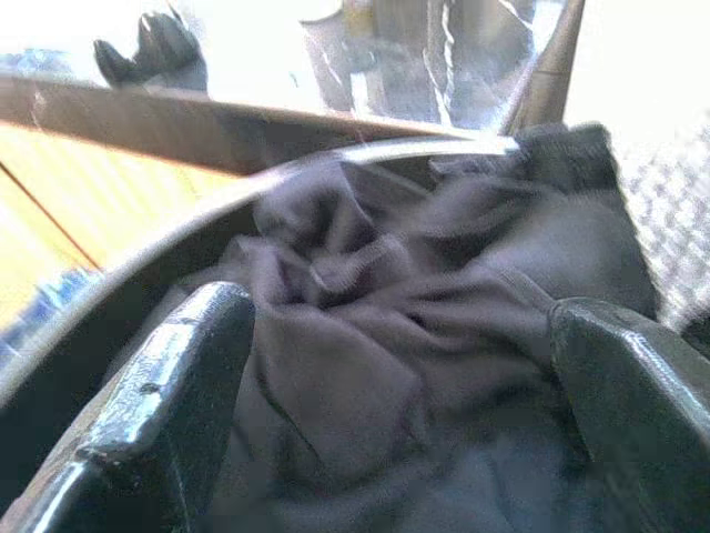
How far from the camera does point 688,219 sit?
12.0cm

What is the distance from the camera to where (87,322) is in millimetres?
203

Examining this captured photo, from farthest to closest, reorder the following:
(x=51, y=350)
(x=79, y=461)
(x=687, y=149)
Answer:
(x=51, y=350), (x=687, y=149), (x=79, y=461)

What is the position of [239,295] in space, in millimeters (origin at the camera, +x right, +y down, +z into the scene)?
(-26, 6, 99)

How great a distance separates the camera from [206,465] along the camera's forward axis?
0.248 ft

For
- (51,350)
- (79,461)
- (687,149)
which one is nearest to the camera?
(79,461)

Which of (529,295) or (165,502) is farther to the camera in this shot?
(529,295)

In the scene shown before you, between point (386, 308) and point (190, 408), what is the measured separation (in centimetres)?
9.3

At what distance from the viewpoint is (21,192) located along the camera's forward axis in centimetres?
101.1

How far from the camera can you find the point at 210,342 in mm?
76

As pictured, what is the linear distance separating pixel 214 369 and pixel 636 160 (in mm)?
134

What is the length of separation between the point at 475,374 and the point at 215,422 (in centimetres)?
8.2

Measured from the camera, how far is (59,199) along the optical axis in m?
0.97

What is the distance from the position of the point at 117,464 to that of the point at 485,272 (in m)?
0.11

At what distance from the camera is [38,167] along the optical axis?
0.92 m

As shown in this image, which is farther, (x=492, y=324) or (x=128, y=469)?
(x=492, y=324)

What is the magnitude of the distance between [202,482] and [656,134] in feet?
0.49

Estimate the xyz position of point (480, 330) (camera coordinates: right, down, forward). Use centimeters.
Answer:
(3.7, 1.8, 13.5)

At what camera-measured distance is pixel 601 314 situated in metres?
0.09

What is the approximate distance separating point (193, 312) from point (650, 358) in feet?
0.26

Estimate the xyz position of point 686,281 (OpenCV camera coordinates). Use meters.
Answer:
(0.091, 0.003, 0.124)

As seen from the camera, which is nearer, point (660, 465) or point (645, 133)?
point (660, 465)

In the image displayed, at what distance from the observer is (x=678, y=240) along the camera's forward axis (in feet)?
0.41
